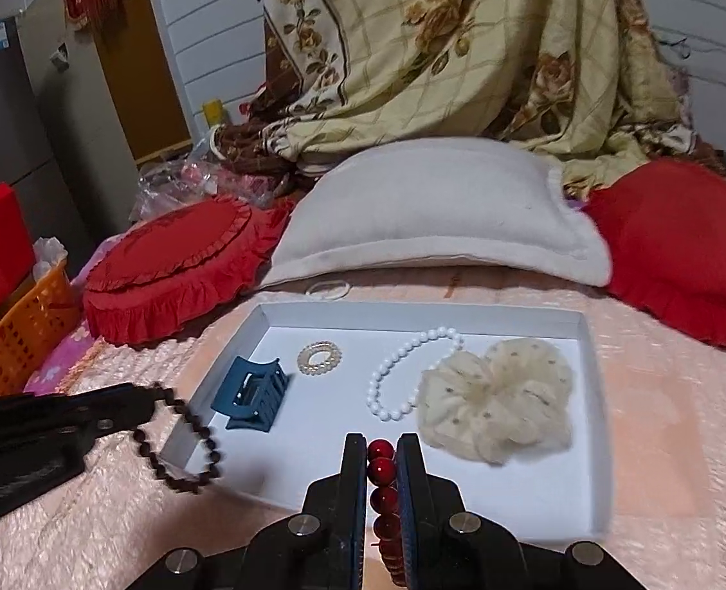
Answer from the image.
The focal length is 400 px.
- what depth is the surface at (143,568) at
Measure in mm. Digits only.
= 222
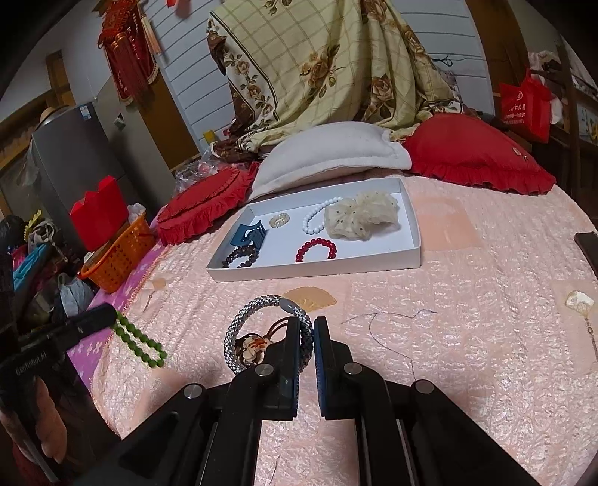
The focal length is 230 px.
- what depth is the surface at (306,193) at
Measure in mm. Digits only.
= 463
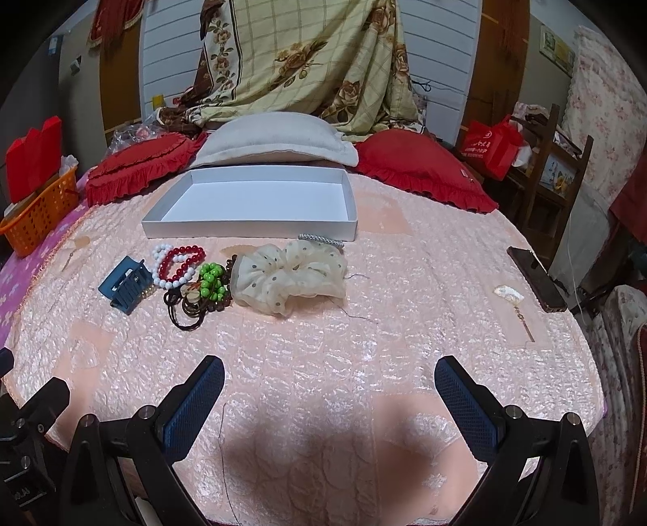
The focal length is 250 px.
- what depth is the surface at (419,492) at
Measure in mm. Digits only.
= 139
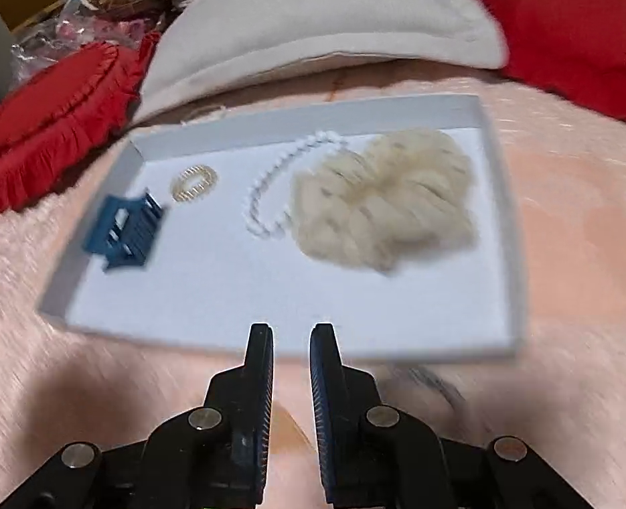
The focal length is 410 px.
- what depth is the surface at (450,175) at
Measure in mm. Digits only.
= 256
